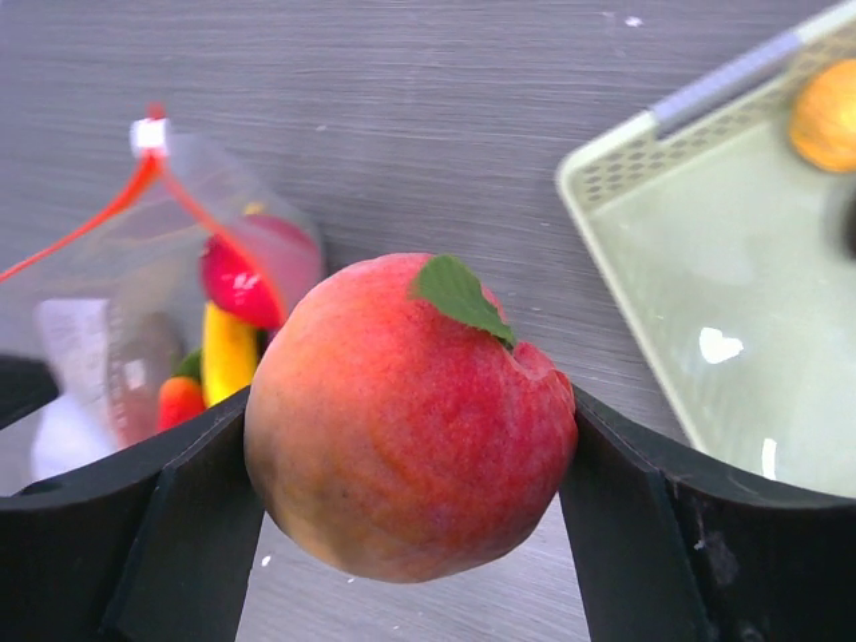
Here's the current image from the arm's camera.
Can you tell how far the yellow banana @ (230,348) is from the camera?
35.1 centimeters
depth from camera for the green leaf @ (447,284)
10.8 centimeters
What's the z-distance of the peach @ (411,444) from the camera?
9.3 centimeters
In the real world, how wide is the peach @ (411,444)?
6.6 centimeters
